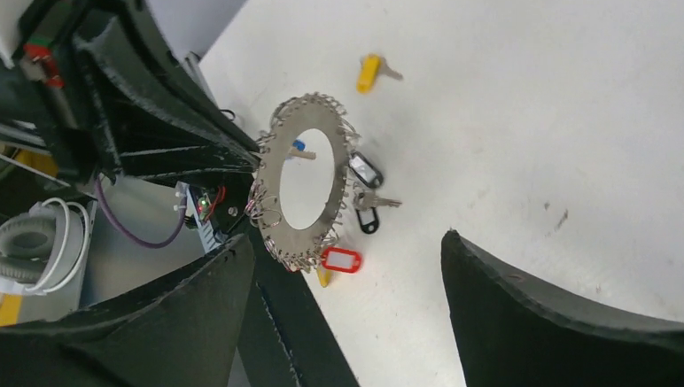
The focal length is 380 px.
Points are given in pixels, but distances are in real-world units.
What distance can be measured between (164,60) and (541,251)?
0.291 metres

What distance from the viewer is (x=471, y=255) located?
11.5 centimetres

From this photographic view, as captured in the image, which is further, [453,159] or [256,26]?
[256,26]

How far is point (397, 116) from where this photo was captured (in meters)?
0.412

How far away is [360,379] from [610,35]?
0.370 metres

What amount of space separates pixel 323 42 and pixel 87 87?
389mm

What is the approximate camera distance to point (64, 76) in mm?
156

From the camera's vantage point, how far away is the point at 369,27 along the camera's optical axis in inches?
18.60

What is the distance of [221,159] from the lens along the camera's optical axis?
9.31 inches

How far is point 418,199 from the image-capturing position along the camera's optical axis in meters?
0.372

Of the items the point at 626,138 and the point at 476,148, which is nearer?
the point at 626,138

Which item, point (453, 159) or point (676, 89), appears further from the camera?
point (453, 159)

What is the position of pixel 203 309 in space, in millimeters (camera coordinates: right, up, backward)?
(-36, -30, -99)

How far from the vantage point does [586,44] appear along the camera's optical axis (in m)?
0.316

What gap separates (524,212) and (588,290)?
74 millimetres

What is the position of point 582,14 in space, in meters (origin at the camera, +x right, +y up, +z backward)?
(0.209, 0.155, -0.325)

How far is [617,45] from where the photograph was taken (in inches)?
11.89

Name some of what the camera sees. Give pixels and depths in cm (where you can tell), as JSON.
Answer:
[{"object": "yellow key", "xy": [369, 73], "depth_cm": 44.1}, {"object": "keyring", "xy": [301, 178]}]
